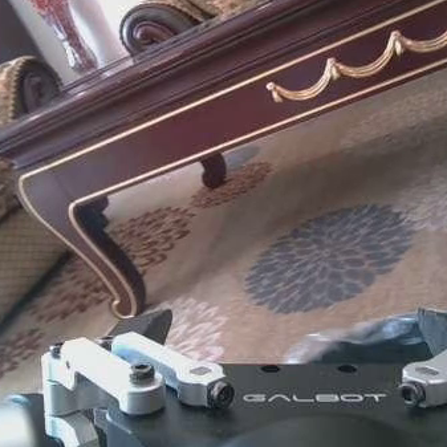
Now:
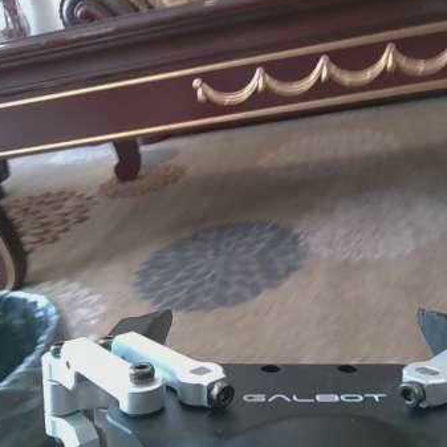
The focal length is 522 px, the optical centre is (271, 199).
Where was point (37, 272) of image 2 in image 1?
[155, 293]
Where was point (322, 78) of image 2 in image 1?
[397, 53]
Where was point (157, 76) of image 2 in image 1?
[230, 88]
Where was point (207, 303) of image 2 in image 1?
[322, 299]
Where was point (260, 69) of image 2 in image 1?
[331, 59]
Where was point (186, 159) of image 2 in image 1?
[268, 154]
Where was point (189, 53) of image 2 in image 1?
[255, 59]
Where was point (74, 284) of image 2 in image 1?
[191, 299]
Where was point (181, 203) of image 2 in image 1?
[273, 201]
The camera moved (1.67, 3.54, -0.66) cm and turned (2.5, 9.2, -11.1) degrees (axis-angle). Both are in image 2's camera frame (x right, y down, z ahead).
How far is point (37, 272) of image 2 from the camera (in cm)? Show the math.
In image 1: (155, 293)
Lens distortion: small
With the camera's turn undone = (155, 293) rotated by (-2.5, -9.2, 11.1) degrees = (42, 288)
Shift in y = 288 - 272 = 16 px
Pixels from centre = 288 - 199 = 89 px
Depth = (focal length * move down - pixels from centre * move ahead) / shift = (522 * 3.54 - 89 * (-0.66)) / 16 = (1847.88 - (-58.74)) / 16 = 1906.62 / 16 = 119.2 cm
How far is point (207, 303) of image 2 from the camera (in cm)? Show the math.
In image 1: (322, 299)
Lens distortion: small
With the camera's turn undone = (322, 299) rotated by (-2.5, -9.2, 11.1) degrees = (216, 323)
Shift in y = 323 - 303 = 20 px
Pixels from centre = 323 - 199 = 124 px
Depth = (focal length * move down - pixels from centre * move ahead) / shift = (522 * 3.54 - 124 * (-0.66)) / 20 = (1847.88 - (-81.84)) / 20 = 1929.72 / 20 = 96.5 cm
